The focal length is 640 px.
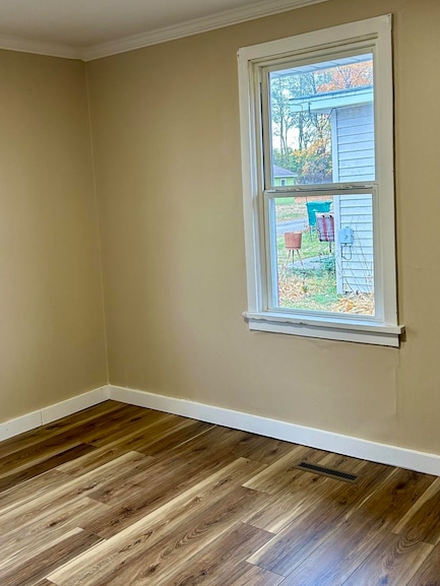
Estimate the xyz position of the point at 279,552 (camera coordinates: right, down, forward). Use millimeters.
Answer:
(237, 1029, 2579)

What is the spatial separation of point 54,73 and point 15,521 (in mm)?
2671

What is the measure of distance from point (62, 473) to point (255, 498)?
1.06m

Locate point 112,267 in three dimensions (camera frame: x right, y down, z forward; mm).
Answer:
(-739, -176, 4351)

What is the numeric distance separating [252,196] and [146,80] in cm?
106

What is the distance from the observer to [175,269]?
157 inches

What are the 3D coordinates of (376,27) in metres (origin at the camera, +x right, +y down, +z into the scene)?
(0.74, -1.25, 2.96)

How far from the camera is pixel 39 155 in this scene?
3961mm

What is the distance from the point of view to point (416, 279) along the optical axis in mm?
3057

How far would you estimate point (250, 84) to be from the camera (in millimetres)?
3447

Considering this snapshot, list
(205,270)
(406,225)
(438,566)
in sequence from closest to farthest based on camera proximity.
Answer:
(438,566) → (406,225) → (205,270)

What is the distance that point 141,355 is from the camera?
4.30 metres

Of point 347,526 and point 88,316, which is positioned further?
point 88,316

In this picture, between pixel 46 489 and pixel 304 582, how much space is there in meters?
1.46

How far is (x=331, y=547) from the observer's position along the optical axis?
8.50 feet

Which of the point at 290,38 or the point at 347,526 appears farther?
the point at 290,38

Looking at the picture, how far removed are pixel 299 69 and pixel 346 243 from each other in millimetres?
956

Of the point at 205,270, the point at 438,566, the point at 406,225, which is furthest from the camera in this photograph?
the point at 205,270

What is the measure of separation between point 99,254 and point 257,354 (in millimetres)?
1409

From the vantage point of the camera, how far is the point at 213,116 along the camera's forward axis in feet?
11.9

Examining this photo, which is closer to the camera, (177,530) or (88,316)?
(177,530)

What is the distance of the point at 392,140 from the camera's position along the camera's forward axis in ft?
9.84

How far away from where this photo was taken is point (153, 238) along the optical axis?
4.06 metres
